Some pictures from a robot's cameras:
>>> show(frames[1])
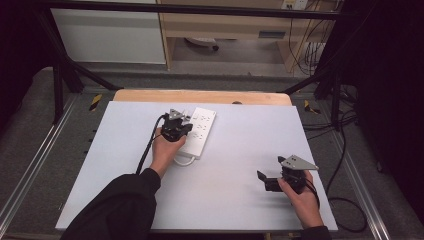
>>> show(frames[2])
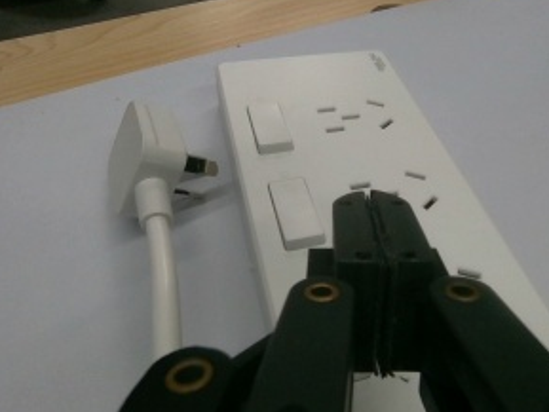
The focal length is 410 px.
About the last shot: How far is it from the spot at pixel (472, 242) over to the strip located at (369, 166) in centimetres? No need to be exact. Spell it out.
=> five centimetres
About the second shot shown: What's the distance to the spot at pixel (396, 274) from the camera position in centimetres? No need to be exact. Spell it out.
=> seven centimetres
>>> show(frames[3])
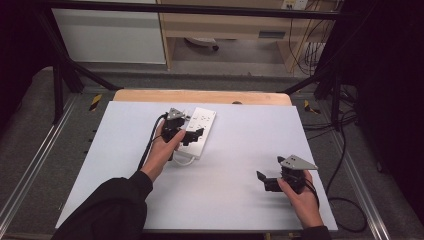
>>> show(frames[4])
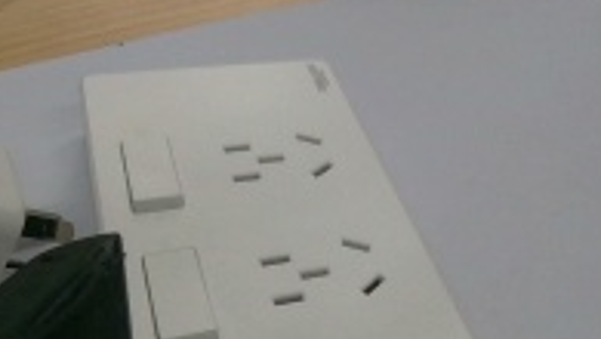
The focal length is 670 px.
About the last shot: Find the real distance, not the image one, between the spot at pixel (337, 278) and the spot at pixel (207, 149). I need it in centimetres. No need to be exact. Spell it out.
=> six centimetres
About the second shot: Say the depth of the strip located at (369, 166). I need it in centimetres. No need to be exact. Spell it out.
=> sixteen centimetres
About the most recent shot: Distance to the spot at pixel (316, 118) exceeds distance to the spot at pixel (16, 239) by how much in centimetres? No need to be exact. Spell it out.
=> five centimetres
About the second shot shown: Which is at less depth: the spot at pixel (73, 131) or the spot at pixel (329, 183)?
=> the spot at pixel (329, 183)
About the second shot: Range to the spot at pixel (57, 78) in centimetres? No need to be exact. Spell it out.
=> twenty-six centimetres
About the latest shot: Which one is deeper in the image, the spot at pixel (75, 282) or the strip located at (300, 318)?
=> the strip located at (300, 318)
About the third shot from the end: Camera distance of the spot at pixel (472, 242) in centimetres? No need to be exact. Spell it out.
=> fourteen centimetres
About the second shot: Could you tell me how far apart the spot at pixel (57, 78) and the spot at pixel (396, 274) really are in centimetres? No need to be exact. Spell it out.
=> twenty-six centimetres
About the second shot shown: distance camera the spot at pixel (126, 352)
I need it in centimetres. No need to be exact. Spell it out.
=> fourteen centimetres
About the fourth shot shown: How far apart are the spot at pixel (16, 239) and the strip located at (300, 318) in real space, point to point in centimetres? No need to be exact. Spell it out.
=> seven centimetres
